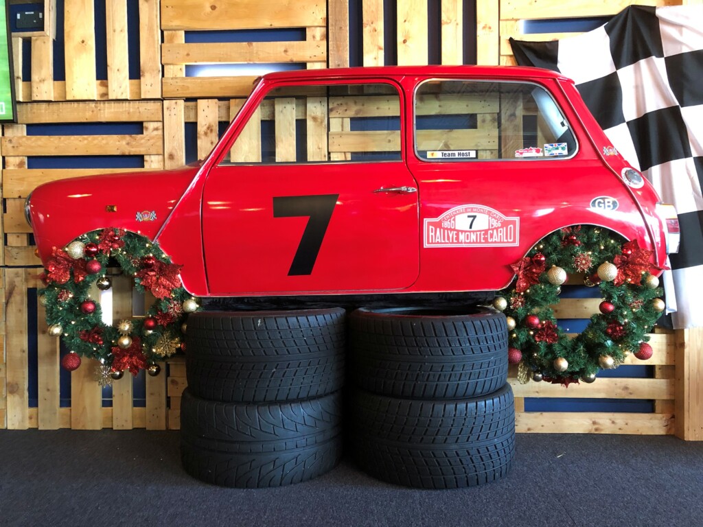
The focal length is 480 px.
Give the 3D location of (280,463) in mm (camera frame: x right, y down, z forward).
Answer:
(-294, 829, 1968)

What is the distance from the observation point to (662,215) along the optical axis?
2289 mm

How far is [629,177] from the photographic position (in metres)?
2.29

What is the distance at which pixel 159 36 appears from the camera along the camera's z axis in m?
2.93

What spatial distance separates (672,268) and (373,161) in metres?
1.78

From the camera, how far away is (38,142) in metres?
2.95

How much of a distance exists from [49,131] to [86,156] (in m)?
0.29

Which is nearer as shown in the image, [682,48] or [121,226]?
[121,226]

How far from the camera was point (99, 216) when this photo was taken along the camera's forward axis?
228 centimetres

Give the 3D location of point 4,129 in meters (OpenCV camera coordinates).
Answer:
(-2.17, -0.84, 2.98)

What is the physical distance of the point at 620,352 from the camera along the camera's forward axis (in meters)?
2.30

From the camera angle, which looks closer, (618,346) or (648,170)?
(618,346)

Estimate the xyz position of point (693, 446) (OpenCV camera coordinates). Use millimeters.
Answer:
(1795, 962, 2498)

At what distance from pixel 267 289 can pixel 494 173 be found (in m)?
1.23

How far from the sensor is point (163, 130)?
292 centimetres

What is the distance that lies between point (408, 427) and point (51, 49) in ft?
10.1

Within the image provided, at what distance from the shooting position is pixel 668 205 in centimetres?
235

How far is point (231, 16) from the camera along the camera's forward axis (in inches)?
114

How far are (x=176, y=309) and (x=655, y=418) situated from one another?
2677mm

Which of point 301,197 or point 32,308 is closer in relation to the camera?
point 301,197

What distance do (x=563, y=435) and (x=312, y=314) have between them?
1645 mm
